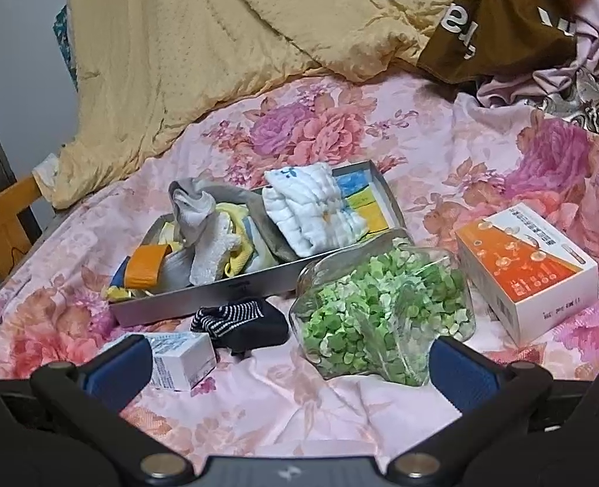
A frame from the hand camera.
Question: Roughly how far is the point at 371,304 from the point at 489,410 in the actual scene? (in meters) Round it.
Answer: Best guess: 0.26 meters.

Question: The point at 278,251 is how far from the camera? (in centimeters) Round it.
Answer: It's roughly 47 centimeters from the lens.

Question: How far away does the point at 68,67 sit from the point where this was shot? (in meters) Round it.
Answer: Close to 1.32 meters.

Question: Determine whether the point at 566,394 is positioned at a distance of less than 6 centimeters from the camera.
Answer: No.

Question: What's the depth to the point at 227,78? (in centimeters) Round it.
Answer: Its depth is about 90 centimeters.

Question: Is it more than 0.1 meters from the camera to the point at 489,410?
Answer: No.

